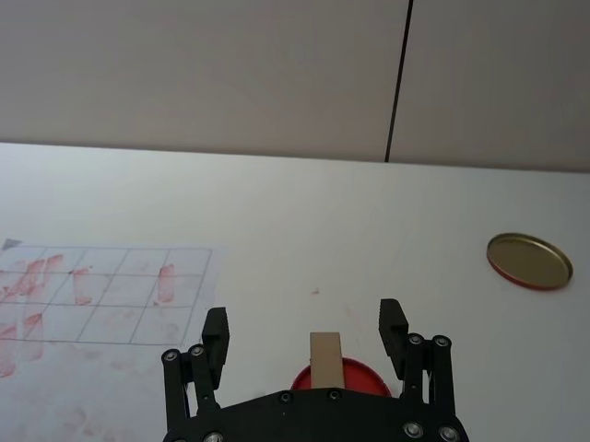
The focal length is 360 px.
which farther the surface at (564, 65) vs the surface at (59, 429):
surface at (564, 65)
the surface at (21, 20) camera distance (mm):
406
farther from lens, the surface at (43, 413) or the surface at (482, 98):
surface at (482, 98)
